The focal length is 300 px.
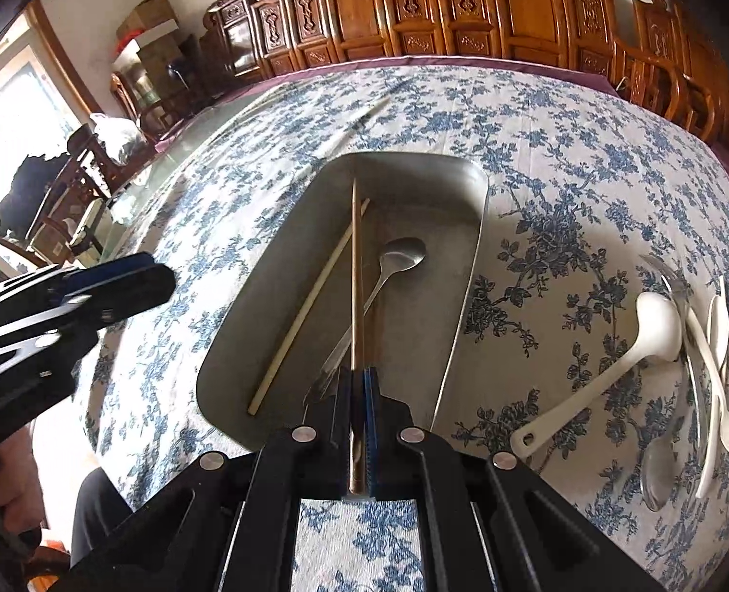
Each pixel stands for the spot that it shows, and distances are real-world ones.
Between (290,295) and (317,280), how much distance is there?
0.088 feet

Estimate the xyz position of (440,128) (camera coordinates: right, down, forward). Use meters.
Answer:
(0.091, -0.198, 0.302)

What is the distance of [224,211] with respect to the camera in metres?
0.314

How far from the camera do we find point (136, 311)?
98mm

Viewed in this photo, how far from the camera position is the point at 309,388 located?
0.576 ft

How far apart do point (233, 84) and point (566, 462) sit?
1961mm

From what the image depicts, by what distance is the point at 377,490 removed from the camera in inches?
2.53

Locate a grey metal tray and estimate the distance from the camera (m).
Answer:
(463, 250), 0.204 m

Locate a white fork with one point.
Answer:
(723,411)

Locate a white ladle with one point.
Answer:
[613,368]

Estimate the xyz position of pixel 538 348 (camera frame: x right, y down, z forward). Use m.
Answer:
(0.106, 0.031, 0.156)

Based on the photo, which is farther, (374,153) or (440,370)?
(374,153)

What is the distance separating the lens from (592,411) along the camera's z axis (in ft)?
0.413

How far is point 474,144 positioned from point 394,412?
0.291 metres

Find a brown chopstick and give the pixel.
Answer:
(356, 277)

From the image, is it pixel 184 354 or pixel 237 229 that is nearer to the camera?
pixel 184 354

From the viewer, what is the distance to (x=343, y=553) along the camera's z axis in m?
0.118

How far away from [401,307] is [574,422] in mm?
133

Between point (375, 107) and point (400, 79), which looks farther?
point (400, 79)

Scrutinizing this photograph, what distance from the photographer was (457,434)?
0.471 ft

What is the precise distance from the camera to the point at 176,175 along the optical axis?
0.446 metres

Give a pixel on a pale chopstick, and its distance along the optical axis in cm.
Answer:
[306, 311], 20.4 cm

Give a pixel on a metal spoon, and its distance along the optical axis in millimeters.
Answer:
(397, 259), 207 millimeters
